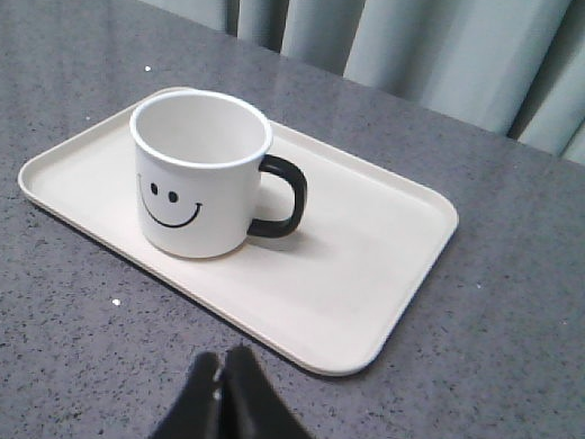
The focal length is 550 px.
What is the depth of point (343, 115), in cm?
57.3
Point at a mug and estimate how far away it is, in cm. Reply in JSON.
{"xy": [204, 141], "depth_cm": 41.5}
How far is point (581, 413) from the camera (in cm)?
33.5
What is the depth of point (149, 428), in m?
0.304
